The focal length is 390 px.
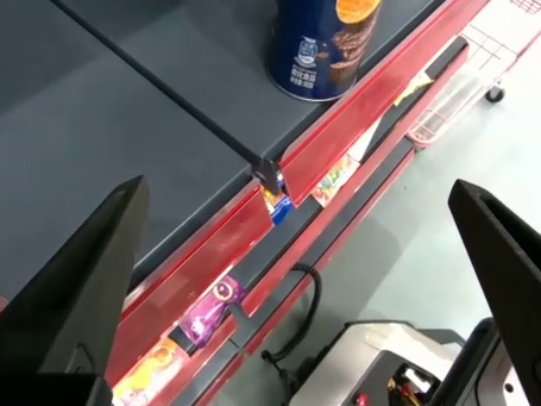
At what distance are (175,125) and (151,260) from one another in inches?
3.60

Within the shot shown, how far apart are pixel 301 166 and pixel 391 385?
2.807 feet

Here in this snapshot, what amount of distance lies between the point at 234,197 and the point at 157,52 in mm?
128

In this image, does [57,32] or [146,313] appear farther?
[57,32]

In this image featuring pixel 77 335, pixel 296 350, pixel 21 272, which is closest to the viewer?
pixel 77 335

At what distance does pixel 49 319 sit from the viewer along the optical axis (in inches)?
2.94

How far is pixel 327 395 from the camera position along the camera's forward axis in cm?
86.2

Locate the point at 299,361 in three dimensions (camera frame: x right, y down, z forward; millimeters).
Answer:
(75, 421, 1028)

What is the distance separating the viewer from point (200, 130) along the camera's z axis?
25.3 cm

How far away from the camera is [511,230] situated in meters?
0.105

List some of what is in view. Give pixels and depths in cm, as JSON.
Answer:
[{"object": "red shelf lip", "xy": [344, 131], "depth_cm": 29.6}]

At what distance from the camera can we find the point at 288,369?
3.292 feet

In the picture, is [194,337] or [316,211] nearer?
[194,337]

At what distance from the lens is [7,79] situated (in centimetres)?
25.6

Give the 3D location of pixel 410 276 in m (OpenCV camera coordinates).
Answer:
(0.442, 0.235, 1.227)

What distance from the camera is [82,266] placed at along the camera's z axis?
8.9 centimetres

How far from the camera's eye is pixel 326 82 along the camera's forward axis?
26.1 centimetres

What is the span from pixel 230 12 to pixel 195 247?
0.196 metres
